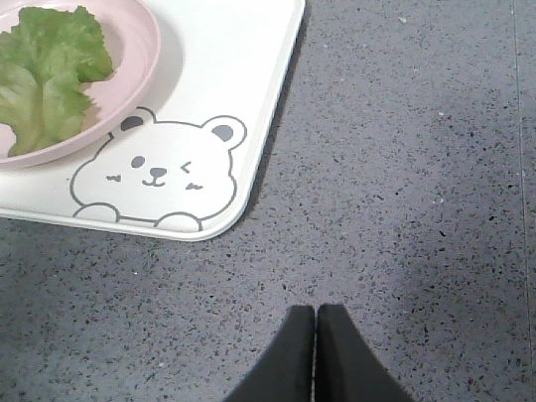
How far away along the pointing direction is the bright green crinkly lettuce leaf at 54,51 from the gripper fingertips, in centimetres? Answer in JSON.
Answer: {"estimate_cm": 30.2}
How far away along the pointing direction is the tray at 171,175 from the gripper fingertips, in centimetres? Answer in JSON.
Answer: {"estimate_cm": 22.6}
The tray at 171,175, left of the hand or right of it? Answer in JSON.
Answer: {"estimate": "left"}
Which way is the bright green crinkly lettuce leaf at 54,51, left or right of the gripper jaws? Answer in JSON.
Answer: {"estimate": "left"}
